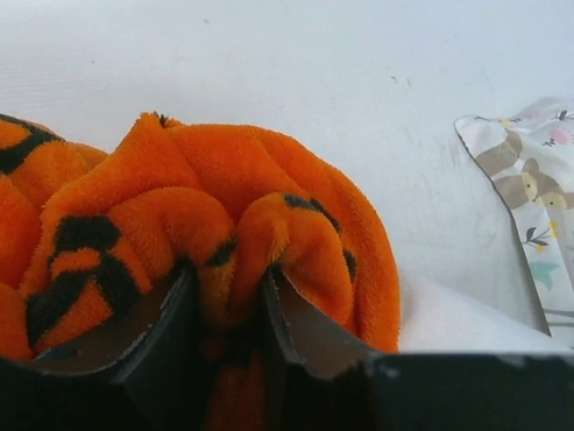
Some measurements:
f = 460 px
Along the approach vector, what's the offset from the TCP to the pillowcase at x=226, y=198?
Estimated 1.3 cm.

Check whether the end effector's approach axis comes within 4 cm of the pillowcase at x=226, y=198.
yes

